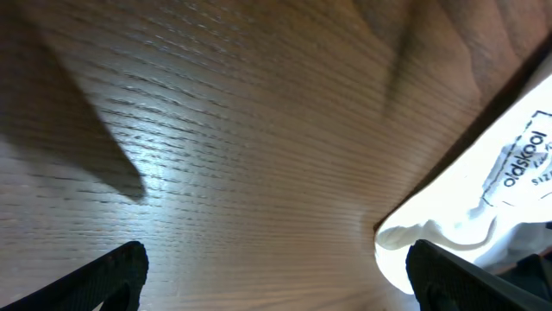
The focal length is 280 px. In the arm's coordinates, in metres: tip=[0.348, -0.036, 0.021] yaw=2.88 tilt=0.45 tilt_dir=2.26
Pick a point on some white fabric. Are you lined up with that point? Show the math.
White fabric: at (479, 212)
Spot straight below the gripper: (247, 187)
Error right in the image ≈ 0.141 m
Error up in the image ≈ -0.051 m
Image right, in the arm's axes = (cos(yaw), sin(yaw)) = (cos(2.88), sin(2.88)) = (-0.966, 0.259)
Image up, in the arm's axes = (-sin(yaw), cos(yaw)) = (-0.259, -0.966)
Move = error right × image right + error up × image up = 0.141 × (-0.966, 0.259) + (-0.051) × (-0.259, -0.966) = (-0.123, 0.086) m
Target = tip + move = (0.348, -0.036) + (-0.123, 0.086) = (0.225, 0.050) m
Distance to move = √((-0.123)² + 0.086²) = 0.150 m
Lined up (within 0.02 m)? 0.150 ≥ 0.02, so no
